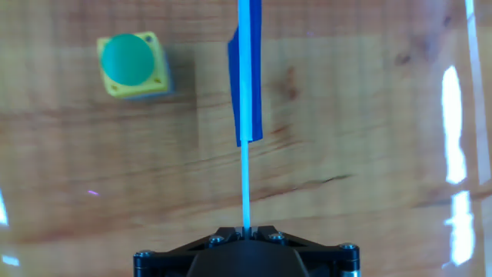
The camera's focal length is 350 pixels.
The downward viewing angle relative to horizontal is 88 degrees.
